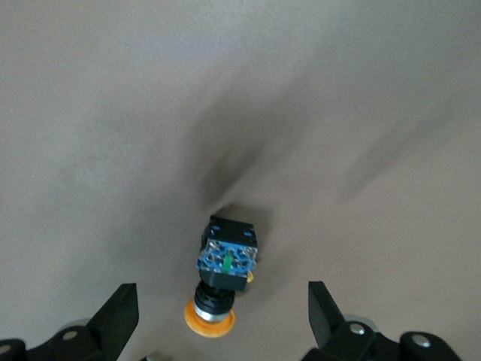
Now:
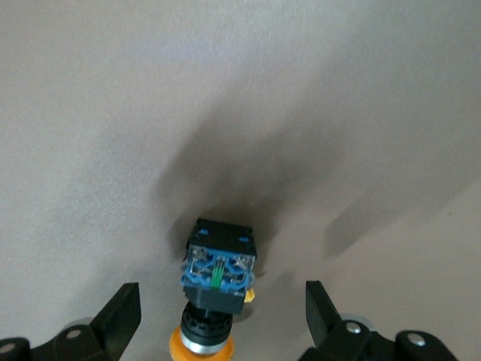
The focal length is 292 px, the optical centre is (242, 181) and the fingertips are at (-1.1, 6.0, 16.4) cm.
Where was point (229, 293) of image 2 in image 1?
[236, 275]
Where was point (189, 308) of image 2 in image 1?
[202, 286]
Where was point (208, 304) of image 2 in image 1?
[219, 283]
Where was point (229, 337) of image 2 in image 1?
[231, 308]
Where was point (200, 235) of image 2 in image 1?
[214, 231]
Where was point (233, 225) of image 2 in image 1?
[238, 222]
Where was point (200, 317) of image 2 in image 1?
[211, 293]
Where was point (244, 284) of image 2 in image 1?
[248, 268]
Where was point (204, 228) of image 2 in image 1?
[217, 225]
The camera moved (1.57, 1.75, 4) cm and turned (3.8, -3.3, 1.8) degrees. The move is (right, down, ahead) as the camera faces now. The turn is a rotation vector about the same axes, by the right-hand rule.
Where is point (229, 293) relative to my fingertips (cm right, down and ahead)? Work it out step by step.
In image 1: (236, 275)
Lens distortion: small
Corrected for the turn = (236, 275) rotated by (-3.8, 3.3, -1.8) degrees = (256, 297)
Shift in x = 256 - 229 = 27 px
Pixels from centre = 256 - 242 = 14 px
Depth = (focal length · move right - pixels from centre · move ahead) / shift = (292 · 1.57 - 14 · 4) / 27 = (458.44 - 56) / 27 = 402.44 / 27 = 14.9 cm
Right of the camera = (x - centre x) · depth / focal length = (229 - 242) · 14.9 / 292 = -0.7 cm
Down from the camera = (y - centre y) · depth / focal length = (293 - 181) · 14.9 / 292 = 5.7 cm
Offset = (right, down, depth) - fingertips = (-0.7, 5.7, 14.9) - (-1.1, 6.0, 16.4) = (0.4, -0.3, -1.5) cm
Between the fingers? yes
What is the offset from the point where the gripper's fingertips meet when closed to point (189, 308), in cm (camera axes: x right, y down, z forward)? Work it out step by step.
In image 1: (202, 286)
Lens distortion: small
Corrected for the turn = (202, 286) rotated by (-3.8, 3.3, -1.8) degrees = (222, 309)
Shift in x = 222 - 189 = 33 px
Pixels from centre = 222 - 242 = -20 px
Depth = (focal length · move right - pixels from centre · move ahead) / shift = (292 · 1.57 - (-20) · 4) / 33 = (458.44 - (-80)) / 33 = 538.44 / 33 = 16.3 cm
Right of the camera = (x - centre x) · depth / focal length = (189 - 242) · 16.3 / 292 = -3.0 cm
Down from the camera = (y - centre y) · depth / focal length = (308 - 181) · 16.3 / 292 = 7.1 cm
Offset = (right, down, depth) - fingertips = (-3.0, 7.1, 16.3) - (-1.1, 6.0, 16.4) = (-1.9, 1.1, -0.1) cm
Between the fingers? maybe
